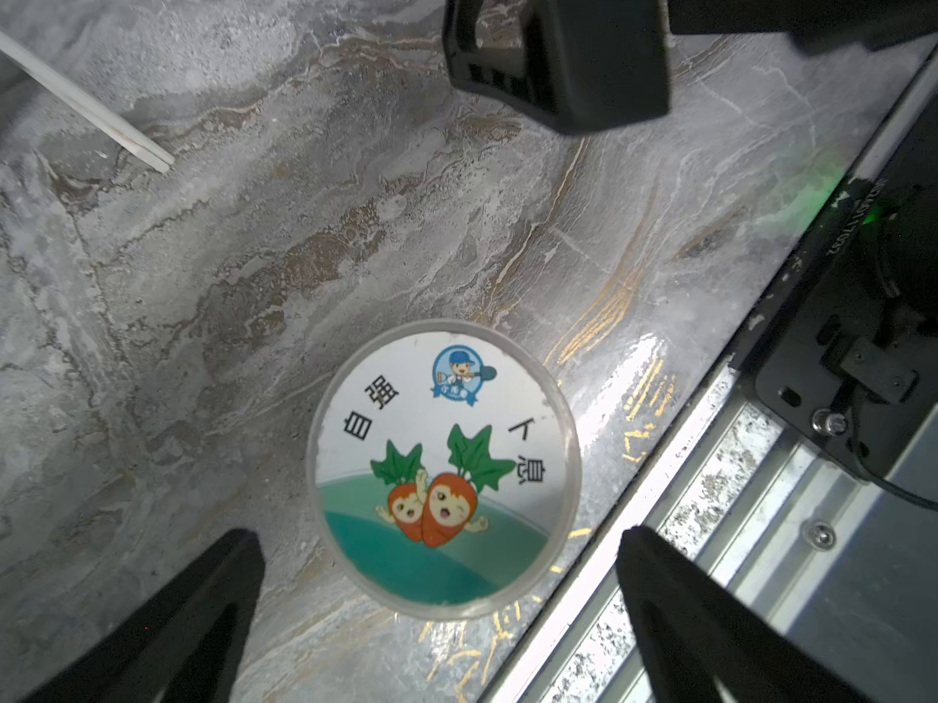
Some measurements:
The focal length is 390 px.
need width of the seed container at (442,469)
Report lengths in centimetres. About 8.2 cm.
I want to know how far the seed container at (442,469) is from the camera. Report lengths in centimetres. About 11.7 cm.
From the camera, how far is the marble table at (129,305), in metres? About 0.217 m.
